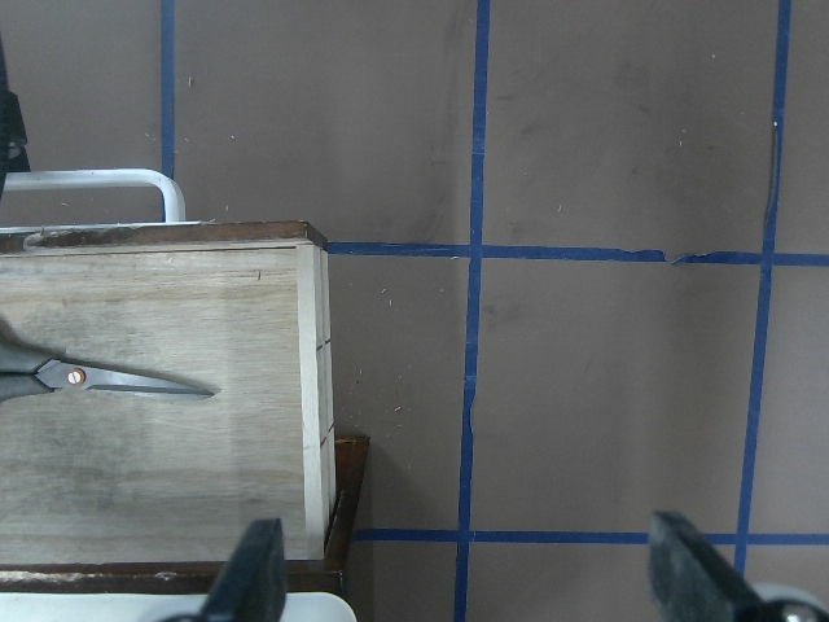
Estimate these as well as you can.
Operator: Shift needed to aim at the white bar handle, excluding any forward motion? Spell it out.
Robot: left by eighteen centimetres and up by eleven centimetres
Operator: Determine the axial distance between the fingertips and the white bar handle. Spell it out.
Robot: eighteen centimetres
